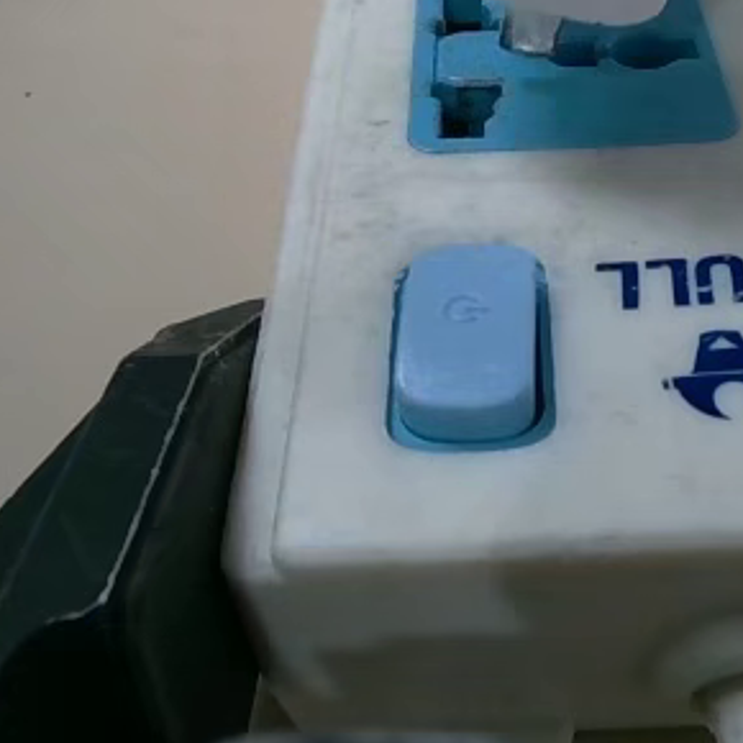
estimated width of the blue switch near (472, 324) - 1.1 cm
